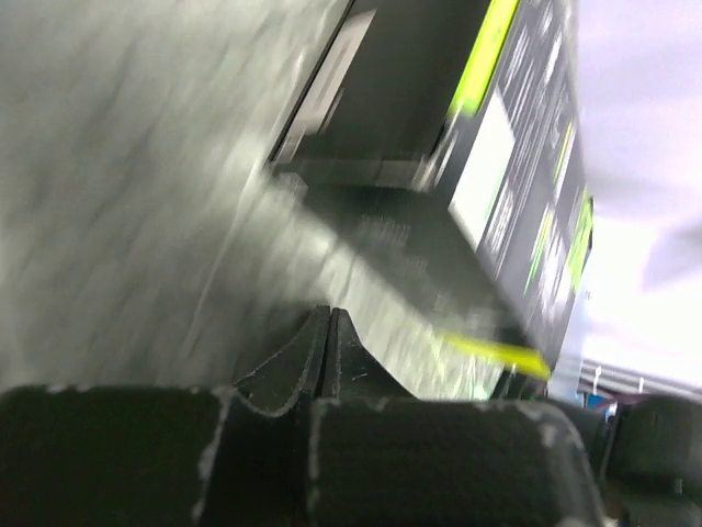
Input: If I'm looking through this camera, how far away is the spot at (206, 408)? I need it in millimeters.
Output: approx. 34mm
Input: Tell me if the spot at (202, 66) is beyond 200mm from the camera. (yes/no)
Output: no
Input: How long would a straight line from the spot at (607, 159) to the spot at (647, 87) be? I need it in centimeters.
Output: approx. 8.2cm
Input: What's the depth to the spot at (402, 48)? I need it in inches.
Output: approx. 4.4in
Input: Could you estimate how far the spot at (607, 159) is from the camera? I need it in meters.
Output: approx. 0.470m
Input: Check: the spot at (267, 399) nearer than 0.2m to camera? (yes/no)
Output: yes
